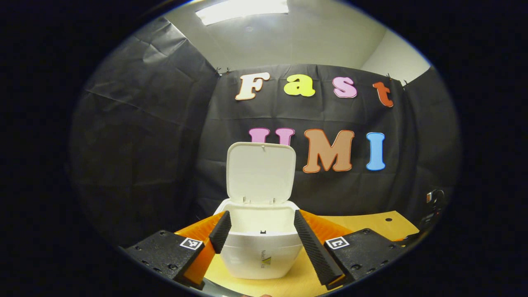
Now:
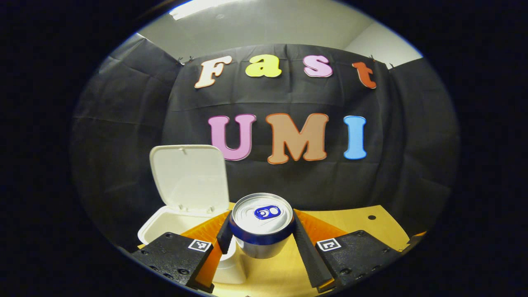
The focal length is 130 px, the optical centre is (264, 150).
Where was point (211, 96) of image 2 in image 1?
[252, 109]
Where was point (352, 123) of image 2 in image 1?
[373, 139]
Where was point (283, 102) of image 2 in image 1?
[317, 119]
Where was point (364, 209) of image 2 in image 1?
[381, 213]
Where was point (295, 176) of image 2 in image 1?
[325, 184]
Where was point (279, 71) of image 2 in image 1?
[313, 91]
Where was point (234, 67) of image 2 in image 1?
[273, 84]
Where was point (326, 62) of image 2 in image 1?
[352, 83]
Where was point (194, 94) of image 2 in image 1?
[235, 105]
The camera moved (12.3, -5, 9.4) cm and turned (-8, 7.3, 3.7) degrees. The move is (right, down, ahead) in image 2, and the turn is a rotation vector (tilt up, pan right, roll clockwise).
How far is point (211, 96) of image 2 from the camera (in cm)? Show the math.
Same point in image 1: (252, 109)
Lens distortion: too large to triangulate
Depth by eye ≈ 73.0 cm
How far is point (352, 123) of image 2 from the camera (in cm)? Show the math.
Same point in image 1: (373, 139)
Lens distortion: too large to triangulate
Depth by eye ≈ 60.2 cm
